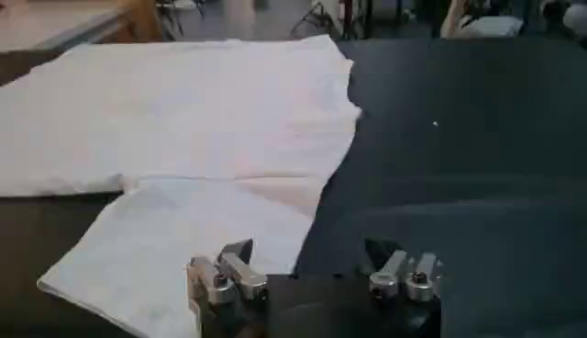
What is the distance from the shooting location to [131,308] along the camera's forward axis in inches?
8.67

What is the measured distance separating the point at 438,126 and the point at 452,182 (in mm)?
123

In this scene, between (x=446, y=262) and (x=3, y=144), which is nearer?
(x=446, y=262)

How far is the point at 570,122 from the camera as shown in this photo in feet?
1.361

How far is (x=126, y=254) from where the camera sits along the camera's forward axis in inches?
10.14

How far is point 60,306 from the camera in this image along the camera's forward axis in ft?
0.750

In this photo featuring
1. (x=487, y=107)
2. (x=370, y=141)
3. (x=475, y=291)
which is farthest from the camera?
(x=487, y=107)

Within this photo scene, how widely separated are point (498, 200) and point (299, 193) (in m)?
0.203

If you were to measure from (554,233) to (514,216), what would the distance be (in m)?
0.032

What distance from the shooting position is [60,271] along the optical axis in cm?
24.9

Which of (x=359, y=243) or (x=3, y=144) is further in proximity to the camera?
(x=3, y=144)

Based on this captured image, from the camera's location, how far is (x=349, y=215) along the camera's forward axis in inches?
11.51

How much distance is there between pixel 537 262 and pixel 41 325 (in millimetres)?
390

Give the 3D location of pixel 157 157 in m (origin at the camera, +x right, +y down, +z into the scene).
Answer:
(-0.171, -0.019, 0.368)

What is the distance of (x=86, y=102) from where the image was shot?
48.8 cm

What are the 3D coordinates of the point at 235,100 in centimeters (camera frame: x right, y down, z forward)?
(-9.7, -11.5, 47.9)

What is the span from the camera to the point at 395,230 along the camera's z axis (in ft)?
0.907

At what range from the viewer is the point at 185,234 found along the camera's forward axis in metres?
0.272

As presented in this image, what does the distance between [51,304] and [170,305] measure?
0.318ft

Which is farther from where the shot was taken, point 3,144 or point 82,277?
point 3,144

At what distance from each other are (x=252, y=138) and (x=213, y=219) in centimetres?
14.4

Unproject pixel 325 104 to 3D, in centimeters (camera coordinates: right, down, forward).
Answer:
(4.5, -10.4, 45.6)

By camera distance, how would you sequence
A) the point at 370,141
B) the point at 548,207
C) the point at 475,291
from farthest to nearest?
the point at 370,141 > the point at 548,207 > the point at 475,291
